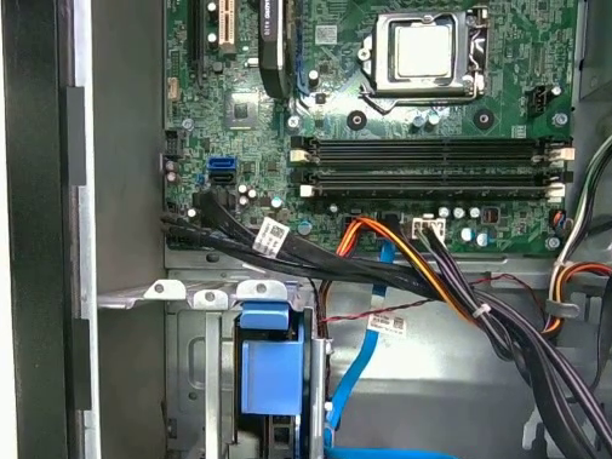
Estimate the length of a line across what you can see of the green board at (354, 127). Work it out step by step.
Real size ≈ 24.7 cm
Opposite edges: (166, 127), (570, 127)
Size in pixels = 570 - 166 = 404 px
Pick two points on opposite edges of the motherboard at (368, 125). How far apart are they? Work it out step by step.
Real size ≈ 24.8 cm
Opposite edges: (165, 122), (570, 128)
Size in pixels = sqrt((570 - 165)^2 + (128 - 122)^2) = 405 px
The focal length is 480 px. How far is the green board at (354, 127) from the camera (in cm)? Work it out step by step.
Distance = focal length * real size / size in pixels = 480 * 24.7 / 404 = 29.3 cm
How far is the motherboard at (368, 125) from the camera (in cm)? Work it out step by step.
Distance = focal length * real size / size in pixels = 480 * 24.8 / 405 = 29.4 cm
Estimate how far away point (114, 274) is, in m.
0.237
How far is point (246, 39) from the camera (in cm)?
29.8
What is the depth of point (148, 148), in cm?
28.2
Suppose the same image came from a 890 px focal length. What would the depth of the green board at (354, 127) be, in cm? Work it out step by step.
Distance = focal length * real size / size in pixels = 890 * 24.7 / 404 = 54.4 cm
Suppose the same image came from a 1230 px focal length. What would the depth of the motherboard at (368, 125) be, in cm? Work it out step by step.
Distance = focal length * real size / size in pixels = 1230 * 24.8 / 405 = 75.3 cm
